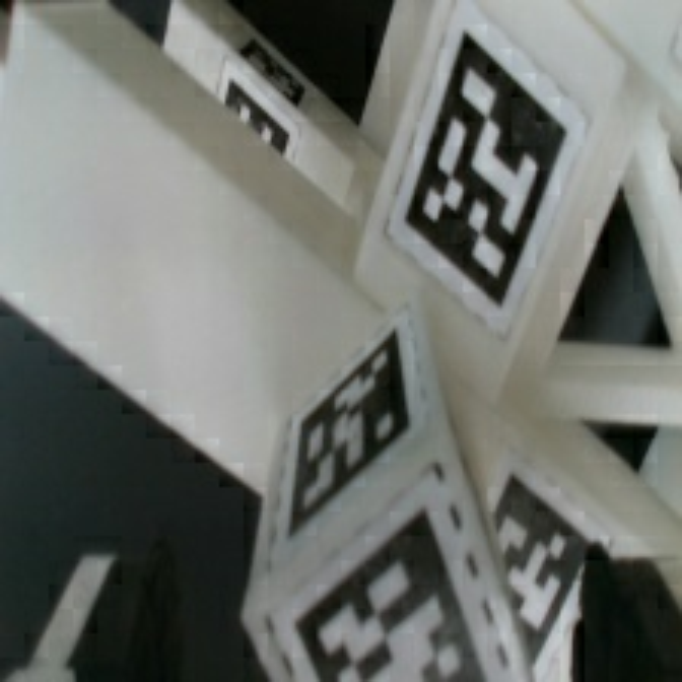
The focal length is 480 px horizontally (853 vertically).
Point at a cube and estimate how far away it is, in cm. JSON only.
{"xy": [376, 558], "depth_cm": 6.1}
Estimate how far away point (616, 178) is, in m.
0.088
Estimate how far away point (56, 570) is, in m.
0.221
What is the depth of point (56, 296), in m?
0.086
